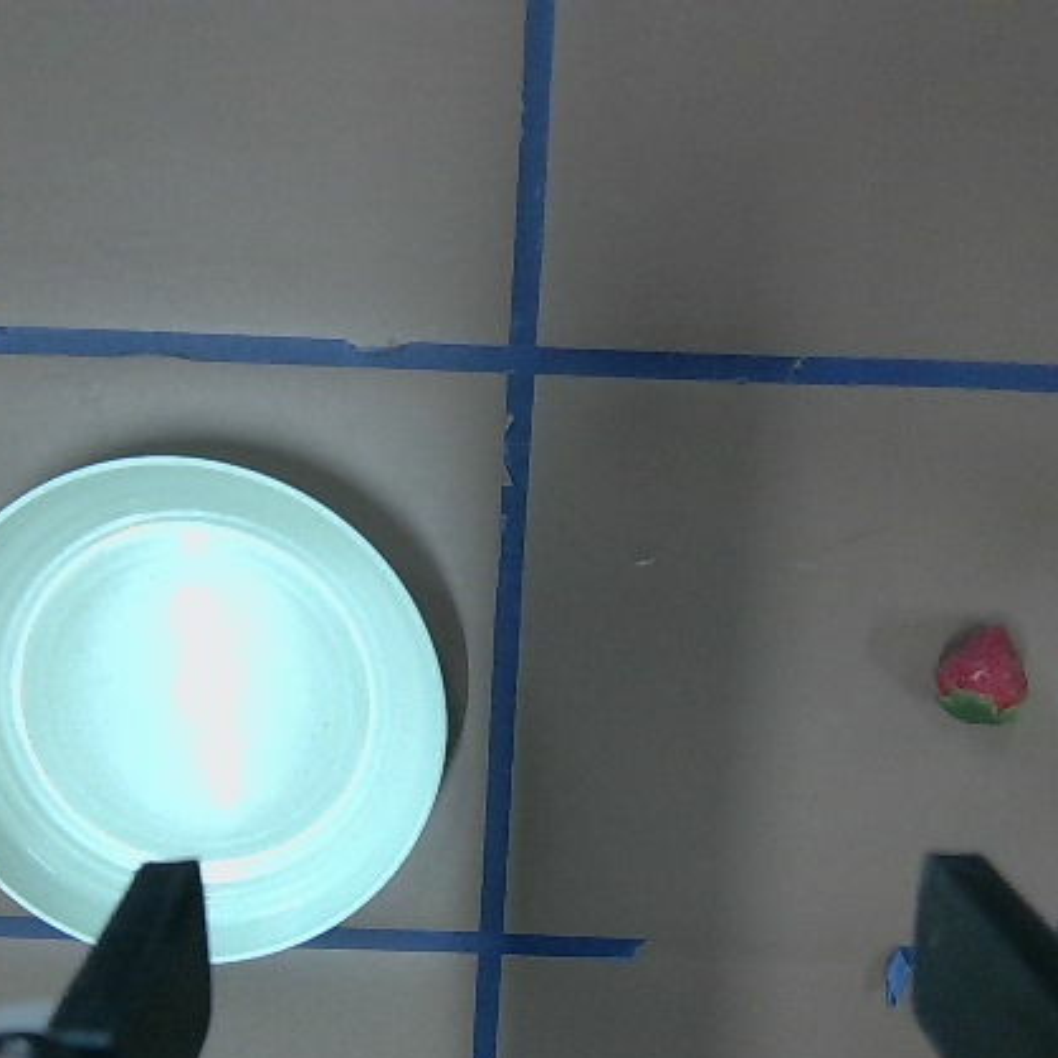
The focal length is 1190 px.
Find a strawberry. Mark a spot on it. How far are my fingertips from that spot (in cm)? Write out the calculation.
Where the fingertips would meet: at (558, 889), depth ≈ 15.9 cm
Strawberry: at (978, 672), depth ≈ 43.3 cm
Forward = object depth - fingertip depth = 43.3 - 15.9 = 27.4 cm
Right of the fingertips ≈ 17.3 cm
Down from the fingertips ≈ -1.3 cm
Distance = sqrt(forward^2 + right^2 + down^2) = sqrt(27.4^2 + 17.3^2 + (-1.3)^2) = 32.4 cm
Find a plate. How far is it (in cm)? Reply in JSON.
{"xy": [175, 664], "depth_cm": 45.2}
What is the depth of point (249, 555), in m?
0.439
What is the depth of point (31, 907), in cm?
46.0
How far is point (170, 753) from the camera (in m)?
0.461
